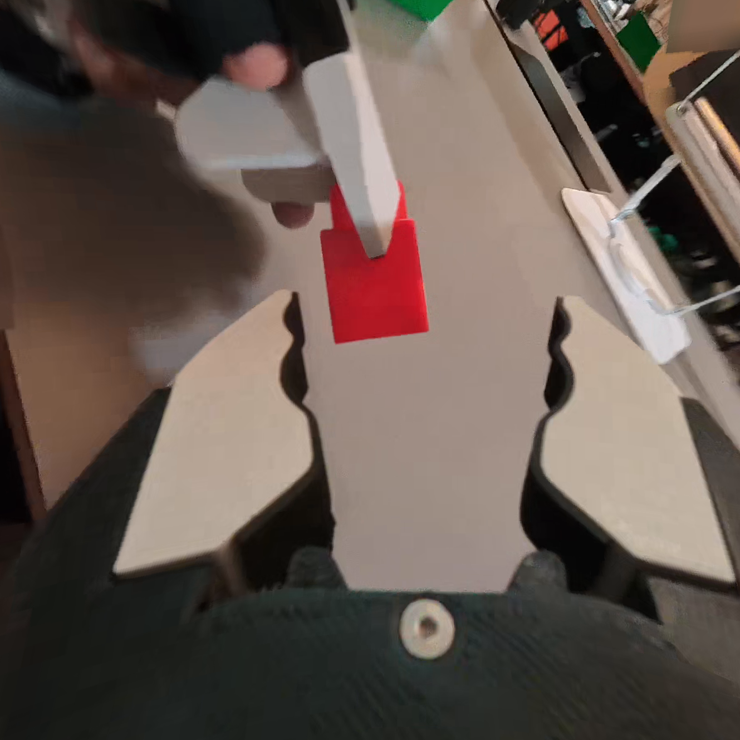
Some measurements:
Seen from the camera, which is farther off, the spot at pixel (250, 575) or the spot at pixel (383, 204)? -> spot at pixel (383, 204)
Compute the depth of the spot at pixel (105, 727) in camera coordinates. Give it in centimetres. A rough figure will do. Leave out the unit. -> 5
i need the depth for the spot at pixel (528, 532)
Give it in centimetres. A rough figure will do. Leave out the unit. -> 8
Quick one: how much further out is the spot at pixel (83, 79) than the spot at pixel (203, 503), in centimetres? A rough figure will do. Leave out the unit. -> 9
